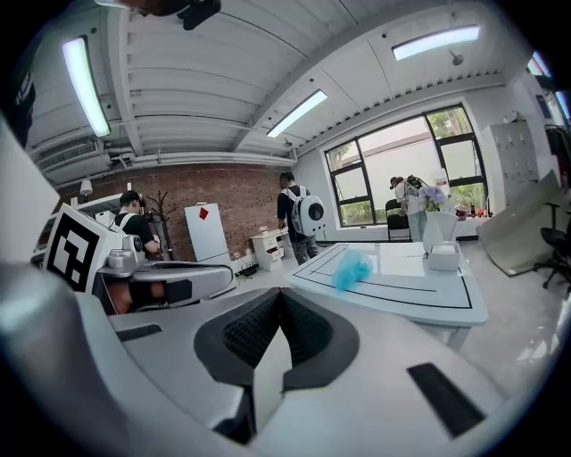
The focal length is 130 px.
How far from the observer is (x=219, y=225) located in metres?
2.113

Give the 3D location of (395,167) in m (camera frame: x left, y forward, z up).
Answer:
(-2.466, 2.310, 1.205)

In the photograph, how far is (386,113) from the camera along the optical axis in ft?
6.164

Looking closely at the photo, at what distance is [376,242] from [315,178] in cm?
230.8

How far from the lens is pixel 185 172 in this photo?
2.283m

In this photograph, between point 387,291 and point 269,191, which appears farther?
point 269,191

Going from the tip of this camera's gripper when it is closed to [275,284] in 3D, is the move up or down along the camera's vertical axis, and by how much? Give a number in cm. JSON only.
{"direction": "down", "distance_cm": 97.1}

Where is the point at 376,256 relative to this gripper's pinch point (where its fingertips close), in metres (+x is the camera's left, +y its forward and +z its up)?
(-0.510, 0.515, -0.127)

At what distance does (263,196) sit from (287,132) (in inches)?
65.32

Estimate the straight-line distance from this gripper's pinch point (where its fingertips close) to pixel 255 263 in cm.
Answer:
316.5

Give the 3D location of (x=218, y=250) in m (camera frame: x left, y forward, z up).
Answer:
(1.048, 2.067, -0.453)

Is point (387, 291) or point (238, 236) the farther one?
point (238, 236)

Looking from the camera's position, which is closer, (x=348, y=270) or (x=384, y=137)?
(x=348, y=270)

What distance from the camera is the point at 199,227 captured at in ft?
6.253

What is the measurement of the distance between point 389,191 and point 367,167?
0.768m

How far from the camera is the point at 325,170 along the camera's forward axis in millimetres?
3372

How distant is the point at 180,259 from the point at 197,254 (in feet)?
2.271

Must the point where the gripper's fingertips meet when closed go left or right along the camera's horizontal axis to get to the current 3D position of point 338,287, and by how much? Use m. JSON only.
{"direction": "right", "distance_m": 0.221}

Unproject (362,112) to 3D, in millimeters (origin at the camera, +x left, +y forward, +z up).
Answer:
(-1713, 2145, 2361)

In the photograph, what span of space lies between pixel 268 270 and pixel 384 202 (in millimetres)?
2995

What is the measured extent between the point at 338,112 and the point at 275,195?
250.3 centimetres

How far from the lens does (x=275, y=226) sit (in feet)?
11.777

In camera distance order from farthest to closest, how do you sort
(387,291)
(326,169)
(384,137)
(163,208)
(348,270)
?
(326,169), (384,137), (163,208), (348,270), (387,291)

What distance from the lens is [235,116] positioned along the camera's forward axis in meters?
1.894

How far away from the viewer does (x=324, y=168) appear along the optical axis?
3379 mm

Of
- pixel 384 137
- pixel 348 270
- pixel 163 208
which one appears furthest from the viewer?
pixel 384 137

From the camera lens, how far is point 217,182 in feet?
8.872
